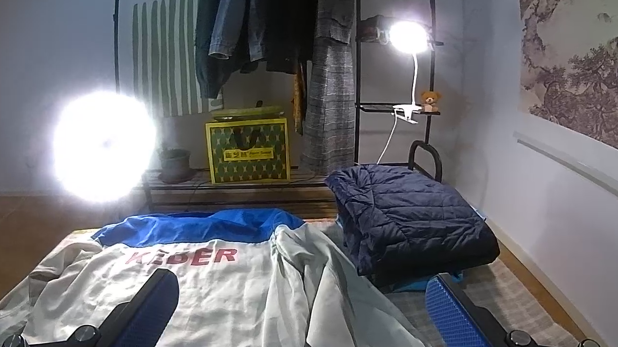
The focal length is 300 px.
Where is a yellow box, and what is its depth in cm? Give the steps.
Position in the image: (247, 151)
Edge pixels: (246, 120), (250, 181)
Apparent size = √((250 - 246)² + (181 - 120)²) = 61 px
Physical size ≈ 26.6 cm
Depth = focal length · physical size / apparent size = 300 · 26.6 / 61 = 130.8 cm
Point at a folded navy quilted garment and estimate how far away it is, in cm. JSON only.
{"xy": [409, 226], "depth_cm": 53.5}
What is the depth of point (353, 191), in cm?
66.2
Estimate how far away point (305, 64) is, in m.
1.117
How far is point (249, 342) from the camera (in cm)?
41.4
